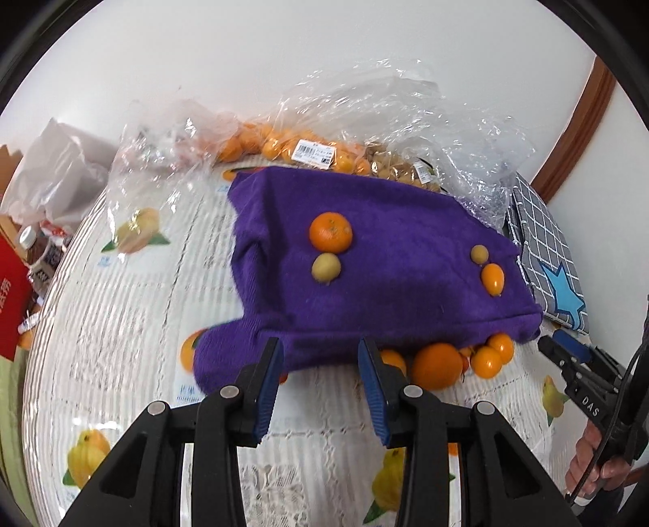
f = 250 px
<question>At which pixel can you see a small yellow-green round fruit, and how far away, in cm? (Use "N/A" if it's out of view.)</question>
<answer>(325, 267), 21.1 centimetres</answer>
